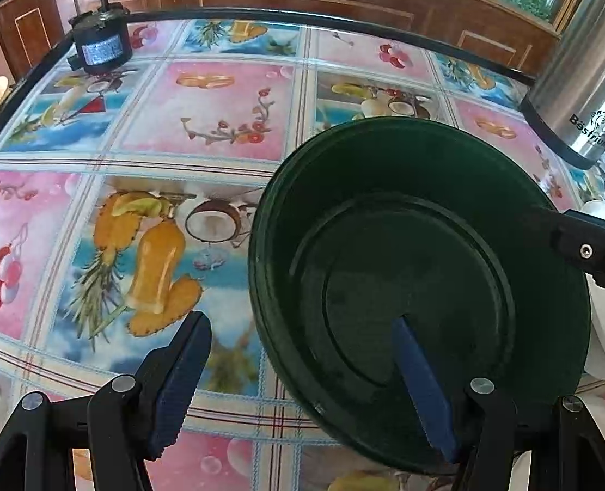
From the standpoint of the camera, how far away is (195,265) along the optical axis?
7.08 inches

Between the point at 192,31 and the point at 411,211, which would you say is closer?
the point at 411,211

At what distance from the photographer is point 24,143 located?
0.687 feet

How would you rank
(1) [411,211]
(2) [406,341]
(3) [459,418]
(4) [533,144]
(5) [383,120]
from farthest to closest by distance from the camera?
(4) [533,144]
(1) [411,211]
(5) [383,120]
(2) [406,341]
(3) [459,418]

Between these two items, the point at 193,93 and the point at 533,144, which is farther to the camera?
the point at 533,144

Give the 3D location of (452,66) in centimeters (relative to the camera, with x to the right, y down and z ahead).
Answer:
(18.1, -21.5, 33.4)

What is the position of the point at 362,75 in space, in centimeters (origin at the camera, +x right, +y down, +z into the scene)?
(5.9, -16.4, 29.2)

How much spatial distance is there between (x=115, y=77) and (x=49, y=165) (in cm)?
11.9

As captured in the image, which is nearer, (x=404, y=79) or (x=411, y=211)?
(x=411, y=211)

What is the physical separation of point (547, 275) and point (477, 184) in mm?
70

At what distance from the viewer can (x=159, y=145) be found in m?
0.220

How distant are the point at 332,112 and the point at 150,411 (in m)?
0.248

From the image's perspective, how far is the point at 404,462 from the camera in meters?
0.087

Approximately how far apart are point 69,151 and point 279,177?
19.2 centimetres

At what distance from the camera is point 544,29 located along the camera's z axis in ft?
2.494

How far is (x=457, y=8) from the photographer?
2.570ft

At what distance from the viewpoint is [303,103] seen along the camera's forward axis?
25.9 cm

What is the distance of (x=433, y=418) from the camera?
7.4 centimetres

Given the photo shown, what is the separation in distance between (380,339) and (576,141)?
0.319 metres

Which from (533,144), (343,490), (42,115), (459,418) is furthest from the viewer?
(533,144)

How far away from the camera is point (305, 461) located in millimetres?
137

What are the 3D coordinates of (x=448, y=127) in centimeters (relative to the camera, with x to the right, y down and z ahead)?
(8.4, -6.7, 17.0)
